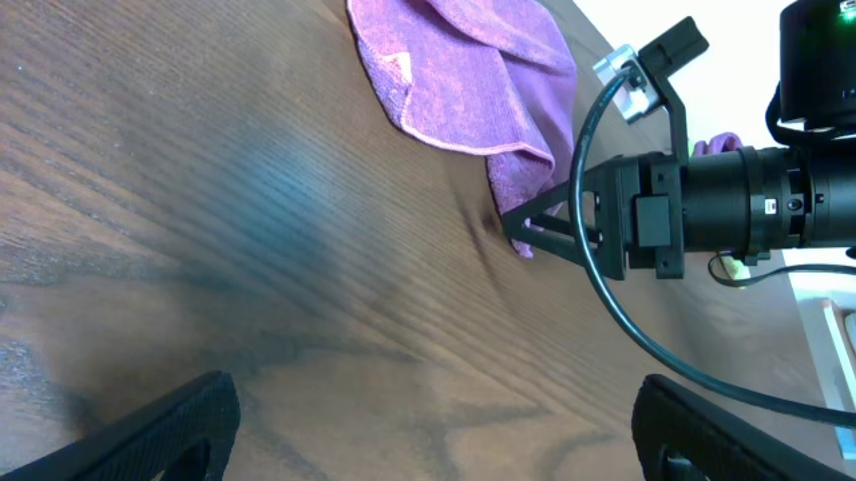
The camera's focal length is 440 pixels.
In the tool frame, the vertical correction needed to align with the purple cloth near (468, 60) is 2.0 inches up.
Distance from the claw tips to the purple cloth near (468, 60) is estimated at 11.9 inches.
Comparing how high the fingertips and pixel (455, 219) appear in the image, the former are lower.
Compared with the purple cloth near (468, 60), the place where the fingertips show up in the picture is lower.
